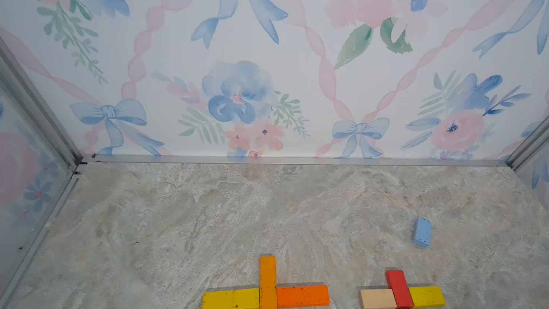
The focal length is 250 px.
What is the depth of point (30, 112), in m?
0.47
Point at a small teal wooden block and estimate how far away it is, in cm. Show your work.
Pixel: (423, 230)
Edge pixels: (420, 247), (426, 219)
Size in pixels = √((426 - 420)² + (247 - 219)²) = 29 px
Real size ≈ 6.0 cm
Distance = focal length · real size / size in pixels = 250 · 6.0 / 29 = 51.7 cm
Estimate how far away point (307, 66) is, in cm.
49.9
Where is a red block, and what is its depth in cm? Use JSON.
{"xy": [396, 277], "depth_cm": 45.7}
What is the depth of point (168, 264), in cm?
43.9
